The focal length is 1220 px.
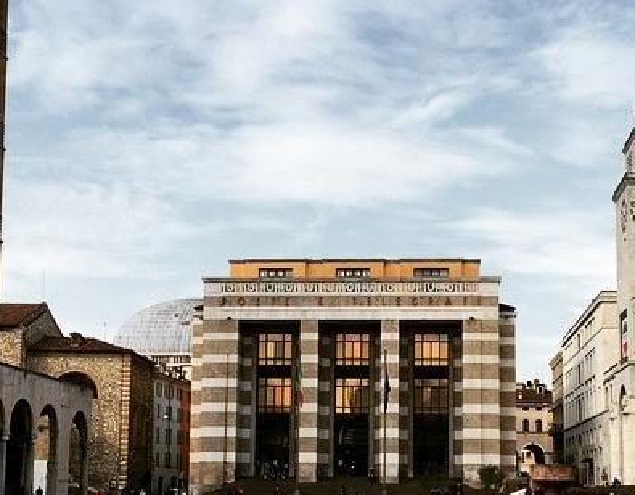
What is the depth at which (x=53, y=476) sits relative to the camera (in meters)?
69.5

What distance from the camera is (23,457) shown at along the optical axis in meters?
69.7

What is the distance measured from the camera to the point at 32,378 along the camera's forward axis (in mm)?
66129

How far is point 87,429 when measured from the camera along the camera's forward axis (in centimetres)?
7511

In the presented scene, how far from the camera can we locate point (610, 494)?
244ft

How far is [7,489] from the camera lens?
234 feet

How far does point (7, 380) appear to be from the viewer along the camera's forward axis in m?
62.0

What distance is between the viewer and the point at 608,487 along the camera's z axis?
7841cm

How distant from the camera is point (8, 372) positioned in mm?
62385
